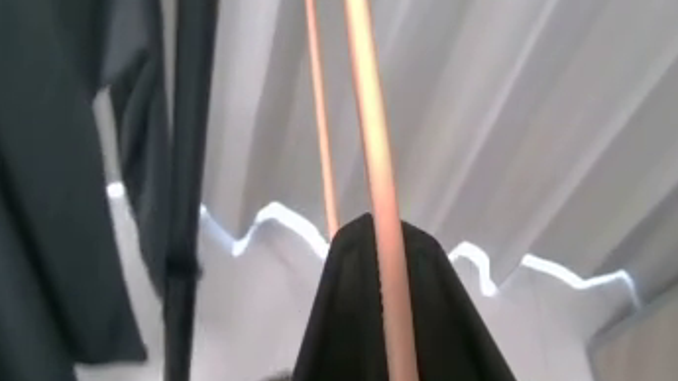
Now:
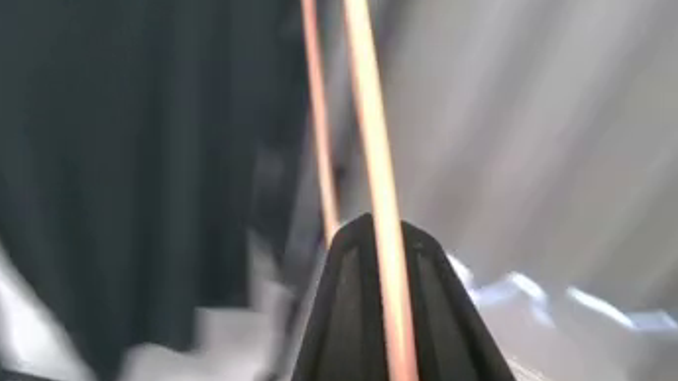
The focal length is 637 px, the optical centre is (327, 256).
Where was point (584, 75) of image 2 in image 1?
[523, 31]
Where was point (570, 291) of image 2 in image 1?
[525, 258]
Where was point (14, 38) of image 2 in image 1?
out of view
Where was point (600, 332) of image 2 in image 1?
[556, 298]
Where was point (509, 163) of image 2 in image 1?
[446, 132]
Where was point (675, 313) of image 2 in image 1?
[634, 270]
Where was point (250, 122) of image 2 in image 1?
[75, 176]
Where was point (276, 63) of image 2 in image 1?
[94, 100]
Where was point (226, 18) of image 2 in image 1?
out of view
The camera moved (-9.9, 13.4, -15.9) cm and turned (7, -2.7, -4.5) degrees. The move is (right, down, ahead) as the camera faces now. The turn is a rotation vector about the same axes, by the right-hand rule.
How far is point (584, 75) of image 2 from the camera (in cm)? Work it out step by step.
Match in image 1: (523, 31)
Lens distortion: small
Without the rotation = (523, 31) rotated by (-7, 2.7, 4.5) degrees = (563, 129)
Shift in y = 129 − 75 = 54 px
Pixels from centre = 129 − 256 = -127 px
Depth = (focal length × move down − pixels from centre × move ahead) / shift = (637 × 13.4 − (-127) × (-15.9)) / 54 = (8535.8 − 2019.3) / 54 = 6516.5 / 54 = 120.7 cm
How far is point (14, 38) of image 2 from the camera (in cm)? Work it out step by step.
Match in image 1: out of view, so can't triangulate
Depth ≈ 47.6 cm
